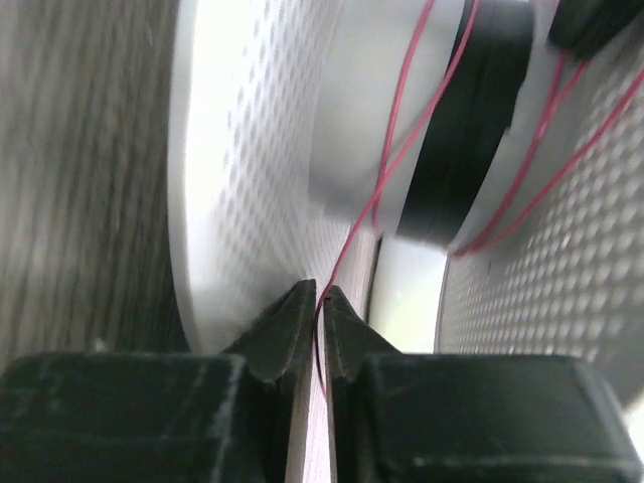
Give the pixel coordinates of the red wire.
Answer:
(364, 212)

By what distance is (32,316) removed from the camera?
0.072 meters

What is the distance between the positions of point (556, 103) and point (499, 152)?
0.055 ft

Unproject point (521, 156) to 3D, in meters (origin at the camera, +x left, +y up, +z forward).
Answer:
(-0.048, 0.020, 0.094)

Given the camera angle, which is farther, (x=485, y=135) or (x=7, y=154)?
(x=485, y=135)

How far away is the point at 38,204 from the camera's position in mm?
71

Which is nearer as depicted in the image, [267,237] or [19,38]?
[19,38]

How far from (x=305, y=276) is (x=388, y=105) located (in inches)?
2.69

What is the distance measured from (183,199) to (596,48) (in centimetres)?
8.0

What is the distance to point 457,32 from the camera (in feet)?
0.309

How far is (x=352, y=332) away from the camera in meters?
0.093

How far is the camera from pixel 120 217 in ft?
0.287

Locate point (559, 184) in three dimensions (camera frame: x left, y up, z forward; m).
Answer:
(-0.055, 0.013, 0.090)

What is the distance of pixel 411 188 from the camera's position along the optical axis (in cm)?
10.6

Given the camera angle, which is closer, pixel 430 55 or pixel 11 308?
pixel 11 308

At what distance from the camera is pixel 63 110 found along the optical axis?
2.88 inches

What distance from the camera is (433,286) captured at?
0.274 m

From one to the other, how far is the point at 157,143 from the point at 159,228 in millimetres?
21
